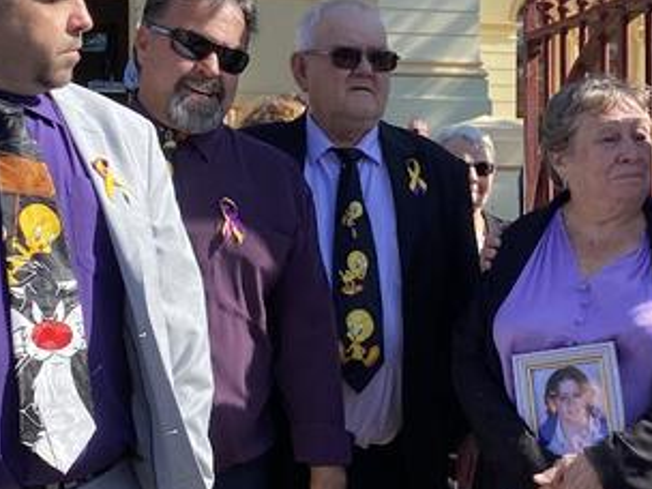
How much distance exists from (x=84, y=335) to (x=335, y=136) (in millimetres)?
1398

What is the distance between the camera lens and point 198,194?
294 cm

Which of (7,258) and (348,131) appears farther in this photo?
(348,131)

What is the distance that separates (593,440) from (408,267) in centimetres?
84

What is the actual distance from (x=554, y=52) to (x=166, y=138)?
3.08 metres

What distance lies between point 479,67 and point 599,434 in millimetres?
18153

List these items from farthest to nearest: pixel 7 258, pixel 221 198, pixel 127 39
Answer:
pixel 127 39
pixel 221 198
pixel 7 258

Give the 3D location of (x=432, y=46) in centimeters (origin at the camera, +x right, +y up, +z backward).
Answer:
(188, 351, -2015)

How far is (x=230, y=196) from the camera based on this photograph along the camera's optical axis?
296 cm

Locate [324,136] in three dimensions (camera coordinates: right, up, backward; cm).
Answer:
(0, 33, -343)

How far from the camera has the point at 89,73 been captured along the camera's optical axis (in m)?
22.4

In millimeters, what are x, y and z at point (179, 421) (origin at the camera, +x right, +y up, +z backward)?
(-285, -343, -2251)

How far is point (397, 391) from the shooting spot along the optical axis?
3300 millimetres

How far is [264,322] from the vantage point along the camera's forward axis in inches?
117

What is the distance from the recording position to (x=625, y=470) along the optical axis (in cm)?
259

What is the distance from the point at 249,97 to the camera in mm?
21039

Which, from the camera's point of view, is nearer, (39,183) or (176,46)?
(39,183)

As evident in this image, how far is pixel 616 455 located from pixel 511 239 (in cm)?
65

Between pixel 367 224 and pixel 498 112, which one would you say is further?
pixel 498 112

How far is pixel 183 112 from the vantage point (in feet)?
9.72

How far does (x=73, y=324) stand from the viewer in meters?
2.17

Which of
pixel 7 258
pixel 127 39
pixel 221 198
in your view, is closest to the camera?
pixel 7 258

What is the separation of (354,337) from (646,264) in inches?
34.8
